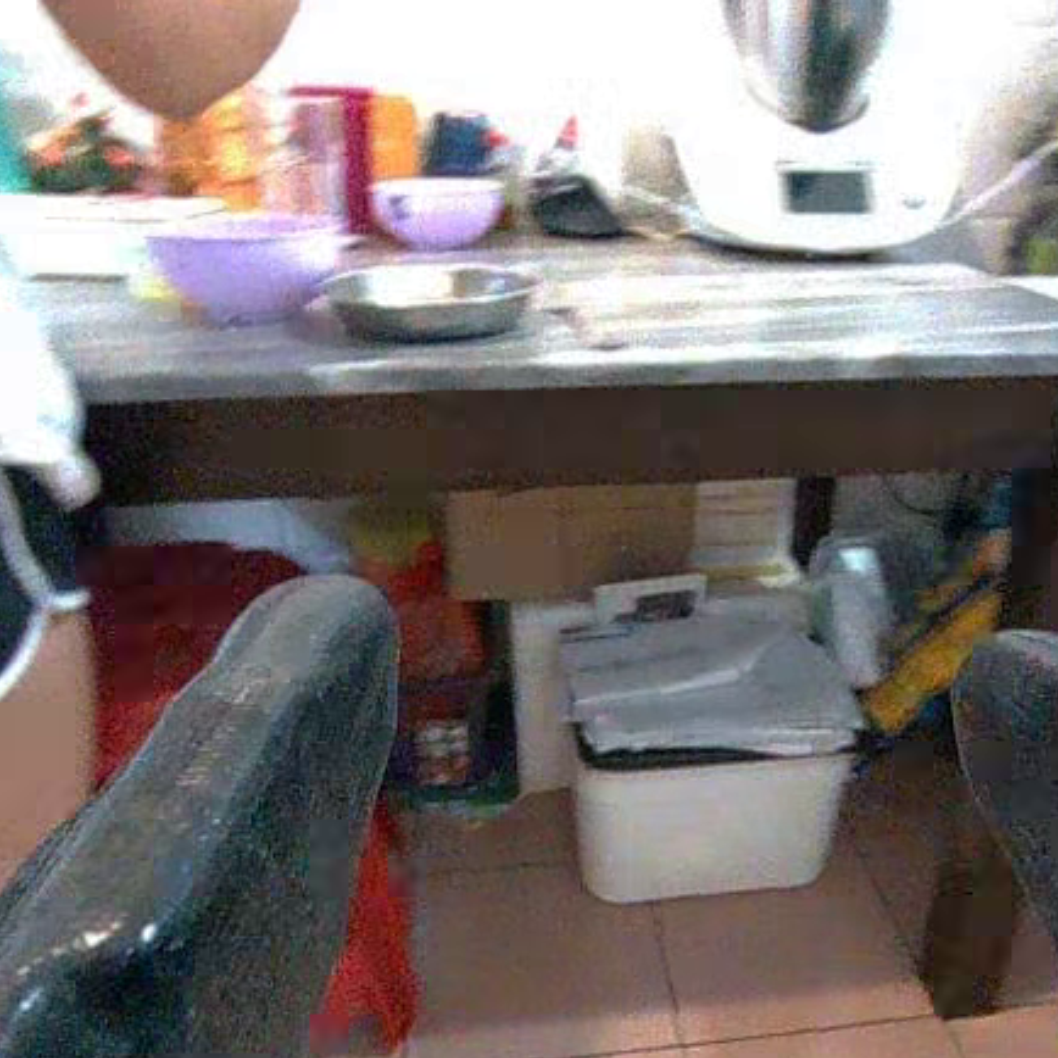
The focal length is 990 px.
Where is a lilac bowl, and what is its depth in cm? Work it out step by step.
Location: (271, 269)
Endpoints: (159, 268), (335, 268)
Apparent size = 335 − 159 = 176 px
True size ≈ 11.9 cm
Distance = focal length × true size / apparent size = 990 × 11.9 / 176 = 66.9 cm
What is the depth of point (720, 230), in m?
1.016
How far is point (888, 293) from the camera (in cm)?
85.9
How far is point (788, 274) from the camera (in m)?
0.942
